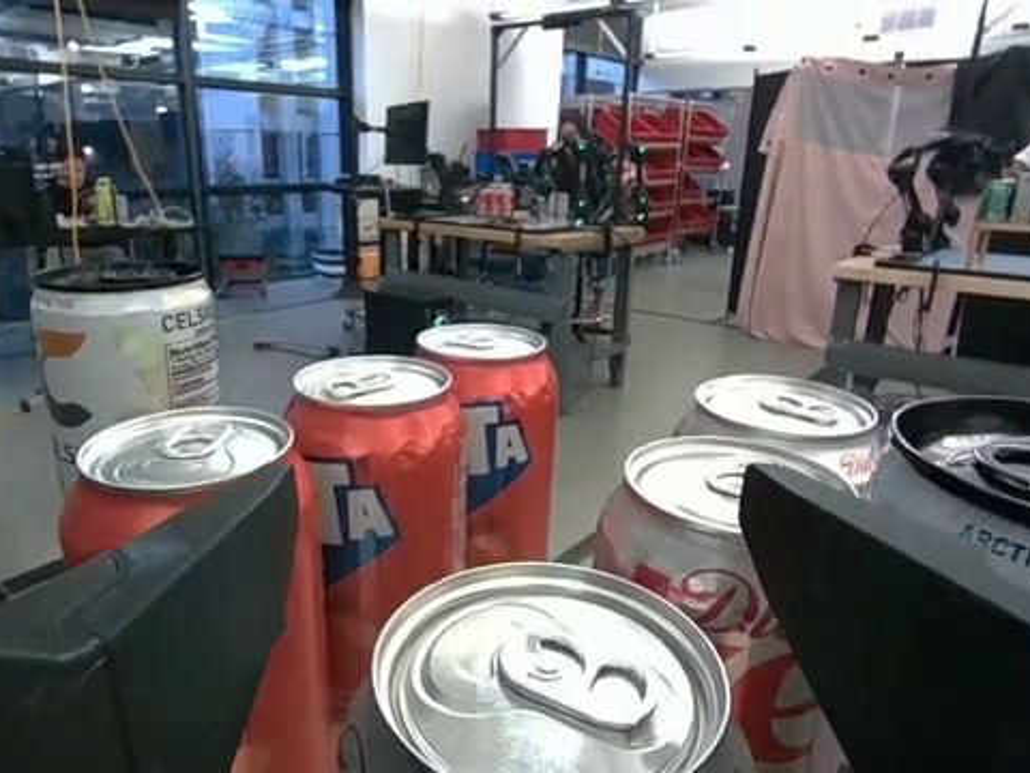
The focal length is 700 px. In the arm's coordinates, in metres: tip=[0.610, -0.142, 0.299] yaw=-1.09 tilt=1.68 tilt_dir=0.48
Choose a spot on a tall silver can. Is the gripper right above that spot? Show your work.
Tall silver can: pixel (546, 673)
Where the gripper would land: (539, 622)
Gap right in the image ~ -0.001 m
Gap up in the image ~ -0.013 m
Image right, in the arm's axes = (cos(yaw), sin(yaw)) = (cos(-1.09), sin(-1.09)) = (0.462, -0.887)
Image up, in the arm's axes = (-sin(yaw), cos(yaw)) = (0.887, 0.462)
Move = gap right * image right + gap up * image up = -0.001 * (0.462, -0.887) + (-0.013) * (0.887, 0.462) = (-0.012, -0.005) m
New position = tip + move = (0.610, -0.142) + (-0.012, -0.005) = (0.598, -0.147) m
Length of the move = sqrt((-0.012)**2 + (-0.005)**2) = 0.013 m
Lined up (within 0.02 m)? 0.013 < 0.02, so yes
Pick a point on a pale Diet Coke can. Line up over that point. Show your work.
Pale Diet Coke can: pixel (670, 537)
Where the gripper would land: (539, 622)
Gap right in the image ~ 0.031 m
Gap up in the image ~ 0.037 m
Image right, in the arm's axes = (cos(yaw), sin(yaw)) = (cos(-1.09), sin(-1.09)) = (0.462, -0.887)
Image up, in the arm's axes = (-sin(yaw), cos(yaw)) = (0.887, 0.462)
Move = gap right * image right + gap up * image up = 0.031 * (0.462, -0.887) + 0.037 * (0.887, 0.462) = (0.047, -0.010) m
New position = tip + move = (0.610, -0.142) + (0.047, -0.010) = (0.657, -0.152) m
Length of the move = sqrt(0.047**2 + (-0.010)**2) = 0.048 m
Lined up before the move (within 0.02 m)? 0.048 >= 0.02, so no
